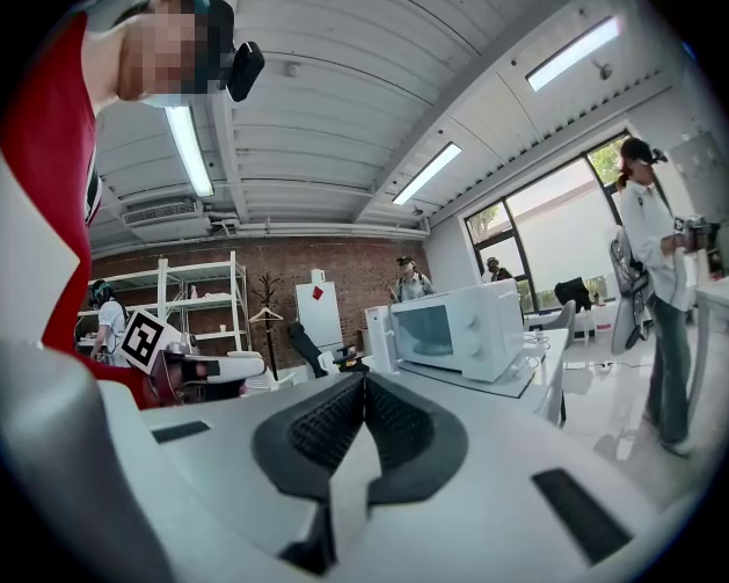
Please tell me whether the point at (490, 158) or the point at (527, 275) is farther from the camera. the point at (527, 275)
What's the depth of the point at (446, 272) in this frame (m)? about 3.56 m
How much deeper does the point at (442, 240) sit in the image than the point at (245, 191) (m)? about 1.60 m
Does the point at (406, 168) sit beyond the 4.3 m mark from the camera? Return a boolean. false
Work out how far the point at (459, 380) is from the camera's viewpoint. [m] about 0.43 m
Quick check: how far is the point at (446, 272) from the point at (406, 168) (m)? about 2.29 m
